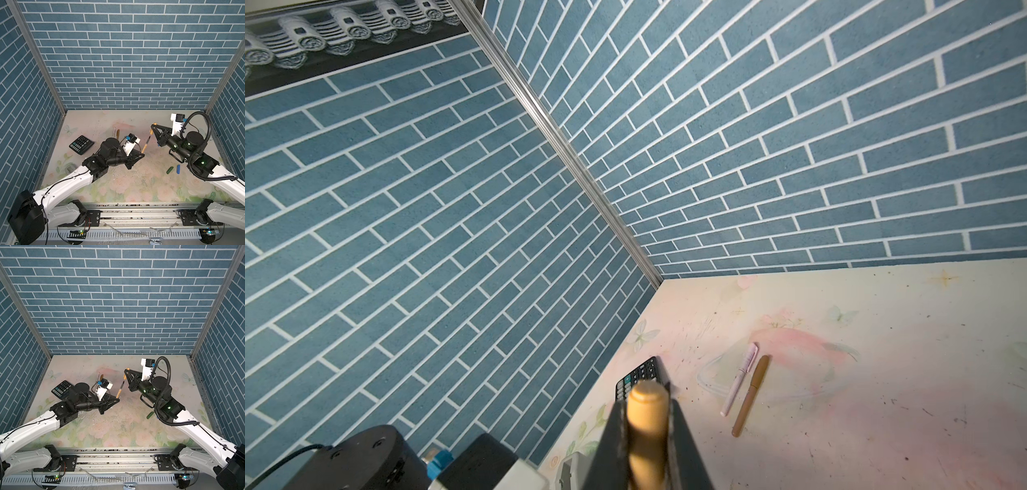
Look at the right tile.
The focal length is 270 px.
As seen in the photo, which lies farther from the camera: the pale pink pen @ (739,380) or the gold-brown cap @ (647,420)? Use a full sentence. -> Of the pale pink pen @ (739,380) and the gold-brown cap @ (647,420), the more distant from the viewpoint is the pale pink pen.
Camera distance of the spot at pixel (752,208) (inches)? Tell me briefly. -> The depth of the spot at pixel (752,208) is 23.3 in.
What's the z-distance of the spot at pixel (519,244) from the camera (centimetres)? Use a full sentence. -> The spot at pixel (519,244) has a depth from the camera of 71.1 cm.
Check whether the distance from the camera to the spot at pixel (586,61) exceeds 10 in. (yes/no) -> yes
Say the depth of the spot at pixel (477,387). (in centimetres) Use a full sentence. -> The camera is separated from the spot at pixel (477,387) by 62.4 cm.
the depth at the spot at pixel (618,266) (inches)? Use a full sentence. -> The distance between the lens and the spot at pixel (618,266) is 35.5 in.
